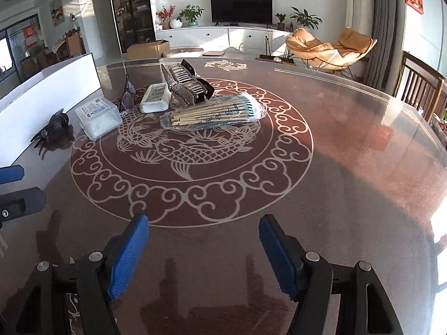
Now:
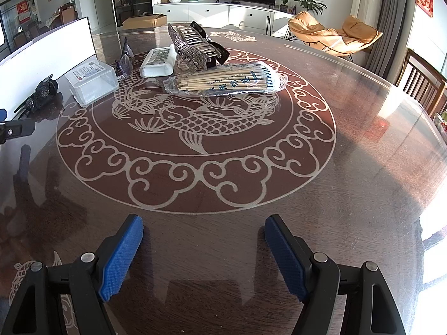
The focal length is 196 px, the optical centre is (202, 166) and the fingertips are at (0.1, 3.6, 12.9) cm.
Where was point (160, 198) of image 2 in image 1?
[154, 215]
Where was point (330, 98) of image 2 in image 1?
[313, 119]
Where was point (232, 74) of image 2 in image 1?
[217, 107]
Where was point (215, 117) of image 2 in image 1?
[201, 148]
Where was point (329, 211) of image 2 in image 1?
[298, 223]
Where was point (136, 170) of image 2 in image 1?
[136, 194]
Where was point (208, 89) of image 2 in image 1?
[197, 123]
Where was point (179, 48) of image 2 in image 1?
[171, 87]
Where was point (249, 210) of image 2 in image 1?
[223, 223]
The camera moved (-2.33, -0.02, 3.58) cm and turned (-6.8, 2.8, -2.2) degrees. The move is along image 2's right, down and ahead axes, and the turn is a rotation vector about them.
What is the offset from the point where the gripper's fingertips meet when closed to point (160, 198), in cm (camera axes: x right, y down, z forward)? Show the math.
In image 1: (154, 215)
Lens distortion: too large to triangulate
Estimated depth ≈ 13.4 cm
Right of the camera = (x - centre x) · depth / focal length = (160 - 202) · 13.4 / 196 = -2.9 cm
Down from the camera = (y - centre y) · depth / focal length = (198 - 166) · 13.4 / 196 = 2.2 cm
From the fingertips = (right, down, depth) - fingertips = (-2.9, 2.2, 13.4) - (0.1, 3.6, 12.9) = (-3.0, -1.4, 0.5) cm
Would the fingertips close on that exact spot? maybe
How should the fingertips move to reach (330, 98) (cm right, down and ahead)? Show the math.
In image 1: (313, 119)
Lens distortion: too large to triangulate
Estimated depth ≈ 22.4 cm
Right of the camera ≈ 18.4 cm
Down from the camera ≈ -9.7 cm
From the fingertips = (right, down, depth) - fingertips = (18.4, -9.7, 22.4) - (0.1, 3.6, 12.9) = (18.3, -13.3, 9.5) cm
Would the fingertips close on that exact spot? no
